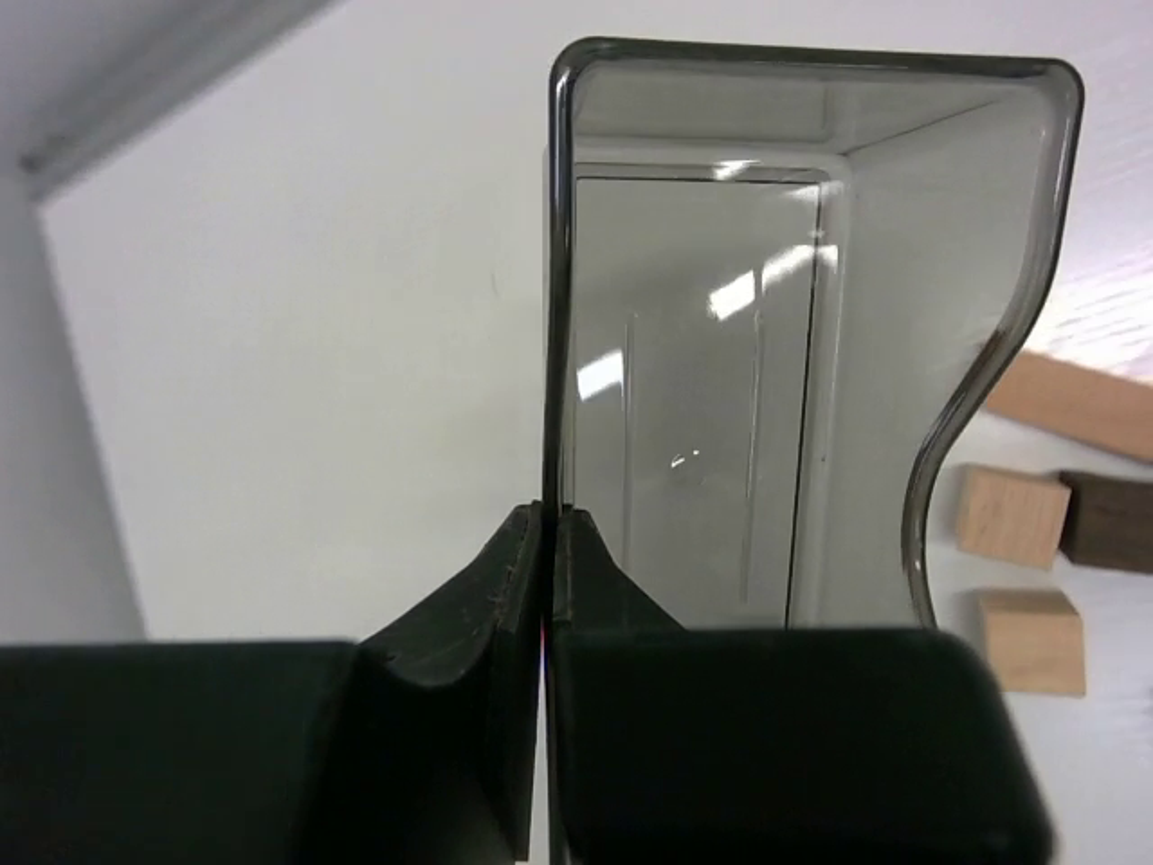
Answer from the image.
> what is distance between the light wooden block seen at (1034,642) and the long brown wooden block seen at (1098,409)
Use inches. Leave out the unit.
3.3
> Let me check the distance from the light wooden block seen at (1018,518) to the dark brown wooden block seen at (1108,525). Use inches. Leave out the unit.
1.0
